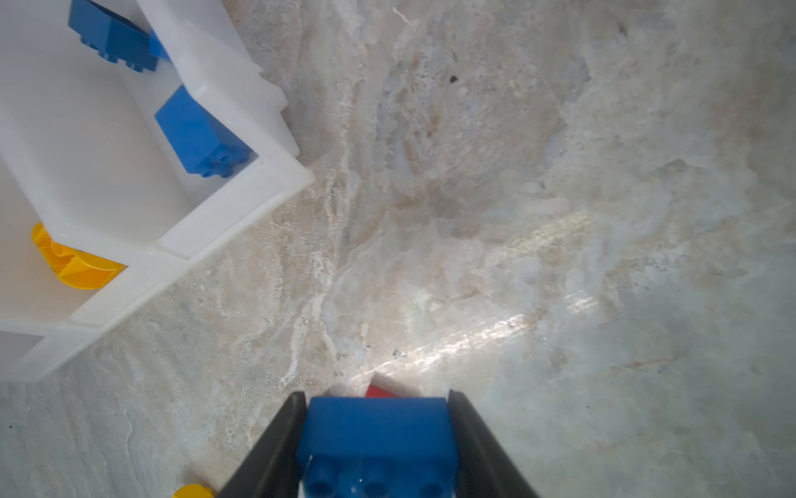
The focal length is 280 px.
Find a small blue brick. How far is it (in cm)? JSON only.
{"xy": [377, 447], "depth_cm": 7.0}
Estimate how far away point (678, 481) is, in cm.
16.7
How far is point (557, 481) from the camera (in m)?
0.187
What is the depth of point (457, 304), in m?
0.181
